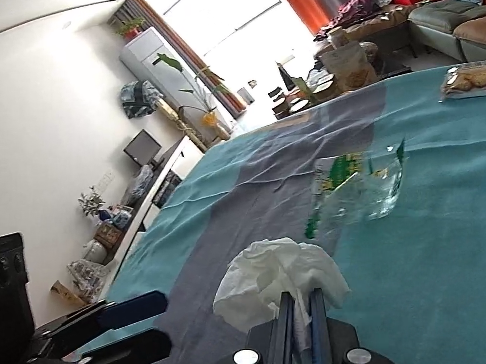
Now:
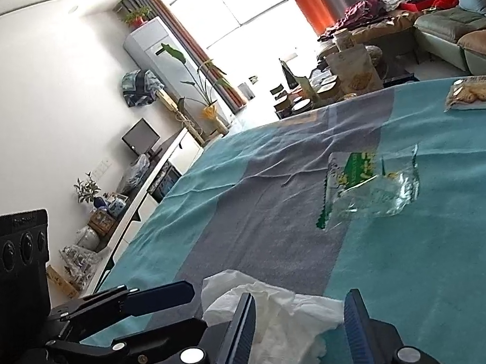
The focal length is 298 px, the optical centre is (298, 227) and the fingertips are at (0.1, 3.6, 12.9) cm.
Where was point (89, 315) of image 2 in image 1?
[70, 331]
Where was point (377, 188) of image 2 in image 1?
[367, 188]
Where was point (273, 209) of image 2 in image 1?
[265, 216]
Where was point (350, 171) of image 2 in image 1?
[336, 175]
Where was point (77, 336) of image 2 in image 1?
[60, 352]
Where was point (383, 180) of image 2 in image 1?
[373, 179]
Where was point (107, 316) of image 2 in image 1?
[88, 331]
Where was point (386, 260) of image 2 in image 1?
[381, 267]
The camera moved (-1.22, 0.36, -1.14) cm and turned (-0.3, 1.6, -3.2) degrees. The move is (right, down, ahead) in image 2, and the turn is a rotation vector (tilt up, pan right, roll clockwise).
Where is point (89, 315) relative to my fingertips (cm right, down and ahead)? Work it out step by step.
In image 1: (70, 331)
Lens distortion: too large to triangulate
Estimated depth ≈ 16.7 cm
Right of the camera ≈ -14.9 cm
Down from the camera ≈ 6.2 cm
Offset = (right, down, depth) - fingertips = (-14.9, 6.2, 16.7) - (0.1, 3.6, 12.9) = (-15.0, 2.6, 3.8) cm
Is that point where the fingertips would close? no
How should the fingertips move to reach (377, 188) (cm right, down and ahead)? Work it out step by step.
In image 1: (367, 188)
Lens distortion: small
Without the rotation = (367, 188) rotated by (0.3, -1.6, 3.2) degrees = (360, 190)
Parallax in x = 360 - 377 = -17 px
Pixels from centre = 360 - 298 = 62 px
Depth = (focal length * move right - pixels from centre * move ahead) / parallax = (298 * (-1.22) - 62 * (-1.14)) / (-17) = (-363.56 - (-70.68)) / (-17) = -292.88 / (-17) = 17.2 cm
Right of the camera = (x - centre x) * depth / focal length = (377 - 298) * 17.2 / 298 = 4.6 cm
Down from the camera = (y - centre y) * depth / focal length = (188 - 227) * 17.2 / 298 = -2.3 cm
Offset = (right, down, depth) - fingertips = (4.6, -2.3, 17.2) - (0.1, 3.6, 12.9) = (4.5, -5.9, 4.3) cm
Is that point where the fingertips would close? no
